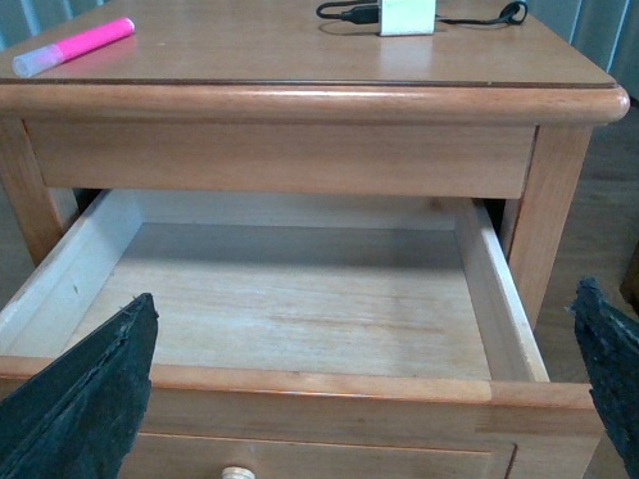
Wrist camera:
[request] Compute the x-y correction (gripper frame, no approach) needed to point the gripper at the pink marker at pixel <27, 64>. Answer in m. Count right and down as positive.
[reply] -0.221, 0.036
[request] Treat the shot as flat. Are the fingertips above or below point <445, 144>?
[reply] Below
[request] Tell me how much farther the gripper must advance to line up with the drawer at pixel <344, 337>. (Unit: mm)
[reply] 228
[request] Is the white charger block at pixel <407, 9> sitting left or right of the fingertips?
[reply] right
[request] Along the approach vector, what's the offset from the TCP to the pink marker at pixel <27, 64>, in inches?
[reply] 11.6
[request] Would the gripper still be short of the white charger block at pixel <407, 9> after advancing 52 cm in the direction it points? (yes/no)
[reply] No
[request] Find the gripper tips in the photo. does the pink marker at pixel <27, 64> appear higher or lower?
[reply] Higher
